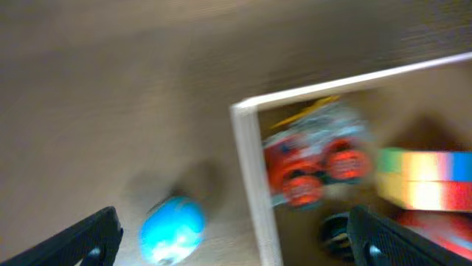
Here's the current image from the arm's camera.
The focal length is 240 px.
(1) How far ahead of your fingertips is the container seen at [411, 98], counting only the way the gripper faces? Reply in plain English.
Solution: Counting only the direction the gripper points, the container seen at [411, 98] is ahead of the jaw tips by 6.6 in.
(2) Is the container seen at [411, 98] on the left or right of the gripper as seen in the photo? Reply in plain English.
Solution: Relative to the end effector, the container seen at [411, 98] falls on the right.
